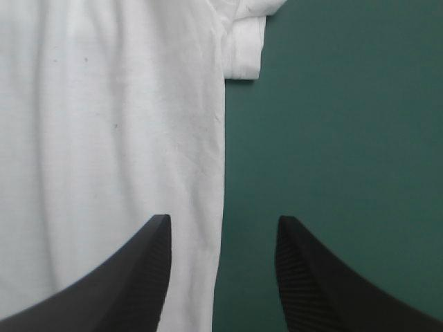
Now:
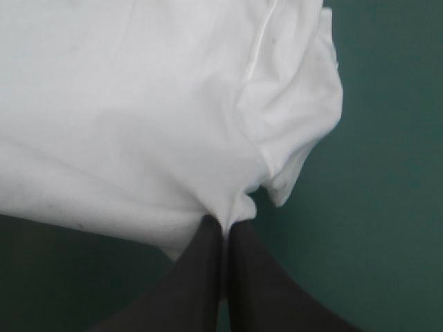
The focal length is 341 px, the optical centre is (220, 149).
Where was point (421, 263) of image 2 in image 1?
[352, 165]
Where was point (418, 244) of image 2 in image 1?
[348, 148]
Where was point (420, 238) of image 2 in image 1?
[350, 142]
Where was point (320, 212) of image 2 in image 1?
[259, 125]
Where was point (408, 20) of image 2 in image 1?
out of view
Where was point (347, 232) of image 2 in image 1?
[285, 143]
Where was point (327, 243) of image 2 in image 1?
[267, 155]
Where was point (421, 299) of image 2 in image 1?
[355, 199]
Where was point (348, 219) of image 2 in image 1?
[285, 130]
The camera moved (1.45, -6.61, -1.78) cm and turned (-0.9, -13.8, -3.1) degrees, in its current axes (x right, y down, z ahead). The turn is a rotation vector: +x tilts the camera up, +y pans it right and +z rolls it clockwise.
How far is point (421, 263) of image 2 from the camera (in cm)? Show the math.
Match in image 1: (352, 165)
Lens distortion: small
Without the rotation = (352, 165) rotated by (0.9, 13.8, 3.1) degrees = (457, 172)
Parallax in y = 172 − 263 = -91 px
Pixels from centre = 172 − 149 = 23 px
Depth = (focal length × move down − pixels from centre × move ahead) / parallax = (341 × (-6.61) − 23 × (-1.78)) / (-91) = (-2254.01 − (-40.94)) / (-91) = -2213.07 / (-91) = 24.3 cm
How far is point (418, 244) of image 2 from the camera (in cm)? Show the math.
Match in image 1: (348, 148)
Lens distortion: small
Without the rotation = (348, 148) rotated by (0.9, 13.8, 3.1) degrees = (453, 152)
Parallax in y = 152 − 244 = -92 px
Pixels from centre = 152 − 149 = 3 px
Depth = (focal length × move down − pixels from centre × move ahead) / parallax = (341 × (-6.61) − 3 × (-1.78)) / (-92) = (-2254.01 − (-5.34)) / (-92) = -2248.67 / (-92) = 24.4 cm
